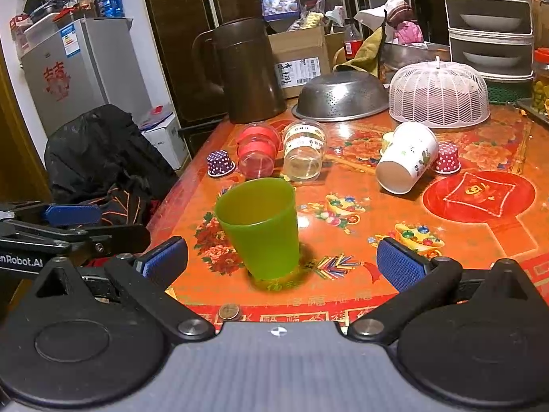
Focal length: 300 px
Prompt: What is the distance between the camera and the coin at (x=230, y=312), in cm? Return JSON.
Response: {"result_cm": 25.6}

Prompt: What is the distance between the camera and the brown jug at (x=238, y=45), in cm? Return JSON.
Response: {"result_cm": 66.8}

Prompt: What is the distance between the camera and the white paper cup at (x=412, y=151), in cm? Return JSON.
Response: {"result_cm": 34.3}

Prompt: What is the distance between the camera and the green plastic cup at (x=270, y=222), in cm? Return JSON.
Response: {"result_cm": 23.7}

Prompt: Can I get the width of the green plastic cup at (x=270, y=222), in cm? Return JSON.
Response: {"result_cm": 6.3}

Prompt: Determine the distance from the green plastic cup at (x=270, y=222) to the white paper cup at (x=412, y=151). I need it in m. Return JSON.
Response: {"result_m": 0.209}

